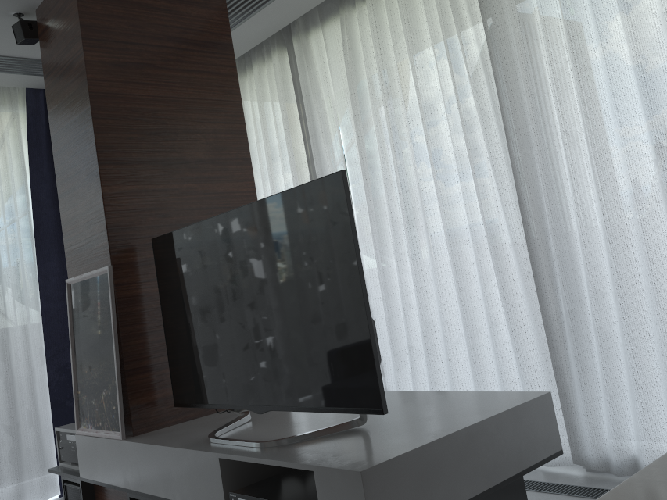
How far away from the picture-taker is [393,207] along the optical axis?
12.2ft

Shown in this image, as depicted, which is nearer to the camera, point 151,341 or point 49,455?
point 151,341

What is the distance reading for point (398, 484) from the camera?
5.98 ft

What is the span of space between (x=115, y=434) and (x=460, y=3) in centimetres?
249

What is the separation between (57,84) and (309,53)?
153 cm

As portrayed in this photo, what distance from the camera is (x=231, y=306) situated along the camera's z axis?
8.20 feet

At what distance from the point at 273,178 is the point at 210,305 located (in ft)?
6.42

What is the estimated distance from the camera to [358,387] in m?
2.03

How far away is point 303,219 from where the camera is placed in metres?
2.15

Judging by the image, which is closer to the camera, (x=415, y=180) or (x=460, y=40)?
(x=460, y=40)

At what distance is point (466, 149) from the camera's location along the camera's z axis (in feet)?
11.0

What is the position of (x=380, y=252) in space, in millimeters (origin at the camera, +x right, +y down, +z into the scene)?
(255, 13, 3770)

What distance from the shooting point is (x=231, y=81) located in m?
3.43

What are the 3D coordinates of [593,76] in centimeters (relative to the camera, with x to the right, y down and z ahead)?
(106, -71, 278)

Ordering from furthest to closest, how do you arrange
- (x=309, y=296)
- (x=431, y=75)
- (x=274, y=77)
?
(x=274, y=77) → (x=431, y=75) → (x=309, y=296)

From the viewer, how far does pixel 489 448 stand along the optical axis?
2075 mm

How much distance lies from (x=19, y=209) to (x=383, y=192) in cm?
232

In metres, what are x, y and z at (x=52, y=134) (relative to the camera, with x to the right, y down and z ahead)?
(-1.35, -0.55, 3.28)

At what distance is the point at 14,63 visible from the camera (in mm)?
3936

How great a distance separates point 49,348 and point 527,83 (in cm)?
321

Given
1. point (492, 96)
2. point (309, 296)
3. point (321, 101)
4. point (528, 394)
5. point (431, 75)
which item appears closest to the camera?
point (309, 296)

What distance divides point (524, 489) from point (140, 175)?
199 cm
